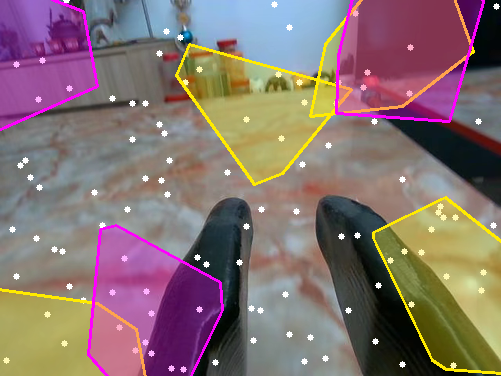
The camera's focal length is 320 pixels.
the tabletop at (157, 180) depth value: 437 mm
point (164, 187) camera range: 413 mm
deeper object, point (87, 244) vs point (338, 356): point (87, 244)
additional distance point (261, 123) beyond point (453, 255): 396 mm
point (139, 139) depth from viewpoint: 629 mm
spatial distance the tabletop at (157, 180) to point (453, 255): 351 mm
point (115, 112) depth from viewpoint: 875 mm
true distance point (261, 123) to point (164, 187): 291 mm
